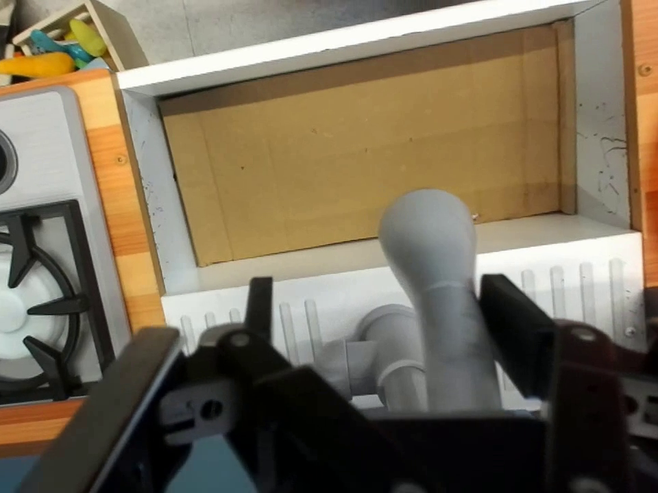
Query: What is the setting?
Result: A kitchen counter with a sink and stove
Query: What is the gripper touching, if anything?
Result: It doesn't clearly appear to be gripping anything, though a grey faucet rises between its fingers.
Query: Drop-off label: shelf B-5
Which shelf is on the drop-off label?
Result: Shelf B-5
Query: How far off is the stove seen at (4, 308) from whoever took this picture? Use cm.
Result: 33
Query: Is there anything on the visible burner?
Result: No, the visible burner is empty.
